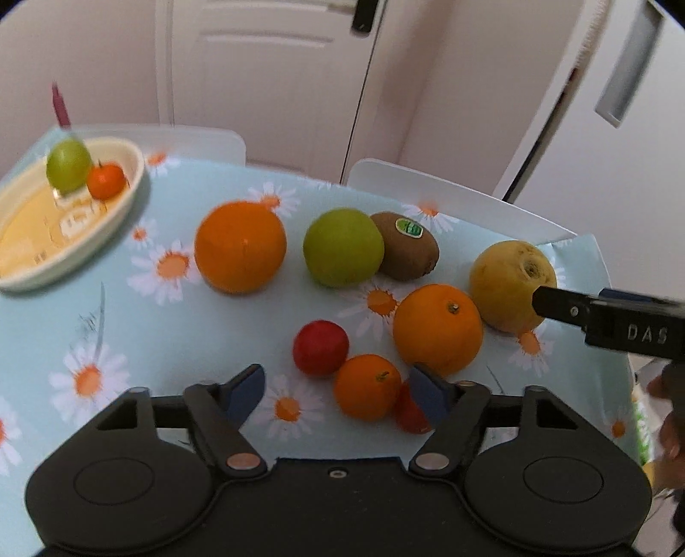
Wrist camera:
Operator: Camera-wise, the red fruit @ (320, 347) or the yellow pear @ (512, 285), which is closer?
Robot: the red fruit
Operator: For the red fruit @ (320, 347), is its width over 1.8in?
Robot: no
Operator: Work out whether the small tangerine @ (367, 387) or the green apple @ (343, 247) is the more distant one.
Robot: the green apple
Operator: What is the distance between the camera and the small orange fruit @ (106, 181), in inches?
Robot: 8.6in
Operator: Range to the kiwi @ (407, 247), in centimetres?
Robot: 22.2cm
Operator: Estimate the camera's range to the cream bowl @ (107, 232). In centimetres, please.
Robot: 19.5cm
